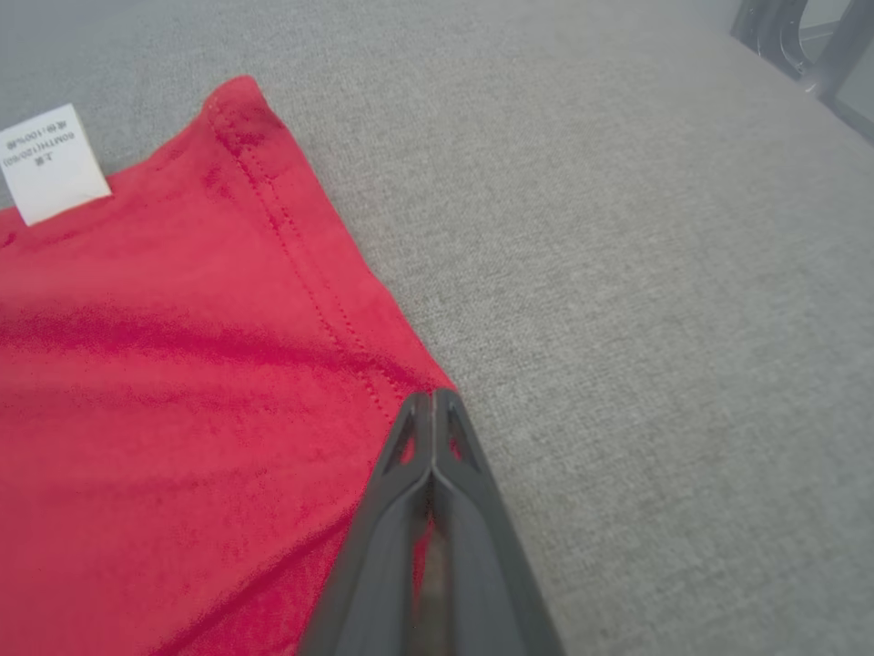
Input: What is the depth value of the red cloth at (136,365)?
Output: I'd estimate 10.9 centimeters.
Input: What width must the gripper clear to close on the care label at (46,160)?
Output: Just about 2.6 centimeters.
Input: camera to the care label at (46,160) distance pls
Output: 13.3 centimeters, roughly.
